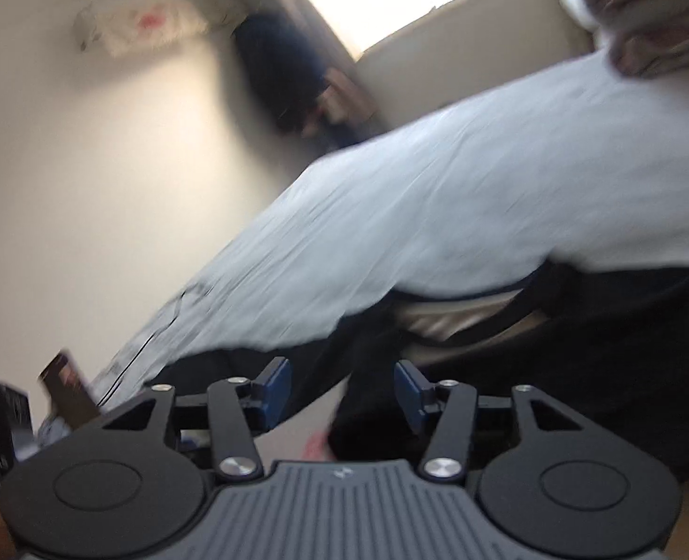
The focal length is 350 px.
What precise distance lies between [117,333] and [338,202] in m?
1.41

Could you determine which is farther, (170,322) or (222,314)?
(170,322)

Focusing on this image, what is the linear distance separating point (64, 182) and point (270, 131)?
4.949 ft

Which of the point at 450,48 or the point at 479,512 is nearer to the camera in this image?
the point at 479,512

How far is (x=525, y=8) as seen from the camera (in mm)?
1388

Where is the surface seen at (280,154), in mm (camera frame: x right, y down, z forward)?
(-465, -918, 2424)

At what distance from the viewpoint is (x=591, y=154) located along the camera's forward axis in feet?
1.13

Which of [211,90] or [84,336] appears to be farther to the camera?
[211,90]

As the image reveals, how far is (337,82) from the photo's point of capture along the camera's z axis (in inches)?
85.26

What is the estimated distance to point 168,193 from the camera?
5.966 feet

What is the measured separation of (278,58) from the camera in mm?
1985

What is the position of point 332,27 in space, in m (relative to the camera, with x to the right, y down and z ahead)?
(-0.084, -1.813, 2.033)

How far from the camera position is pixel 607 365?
0.16 meters

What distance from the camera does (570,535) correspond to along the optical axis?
0.03 meters

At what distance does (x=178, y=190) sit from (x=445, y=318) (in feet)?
6.51

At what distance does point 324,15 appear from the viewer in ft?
6.53

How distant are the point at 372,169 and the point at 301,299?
0.59 m
